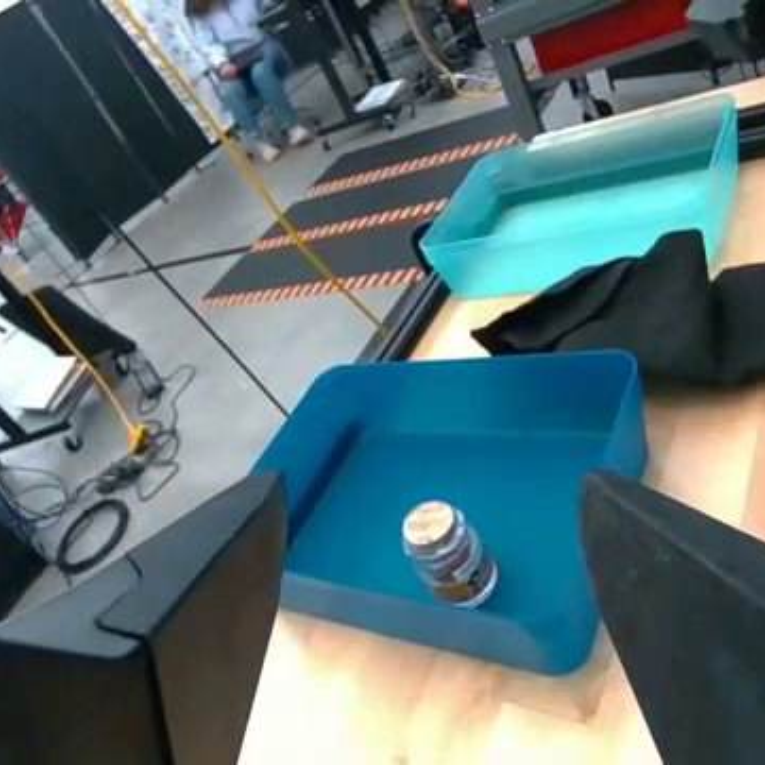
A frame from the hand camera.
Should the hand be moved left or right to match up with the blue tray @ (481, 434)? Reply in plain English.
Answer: The side of the gripper that the blue tray @ (481, 434) is on is the right.
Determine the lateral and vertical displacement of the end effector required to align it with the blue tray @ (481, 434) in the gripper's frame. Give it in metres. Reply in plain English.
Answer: The sideways and vertical offset from the gripper's axis to the blue tray @ (481, 434) is 0.07 metres to the right and 0.15 metres down.
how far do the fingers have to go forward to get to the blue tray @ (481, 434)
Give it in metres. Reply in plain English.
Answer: The blue tray @ (481, 434) lies ahead of the gripper tips, along the gripper axis, by 0.38 metres.
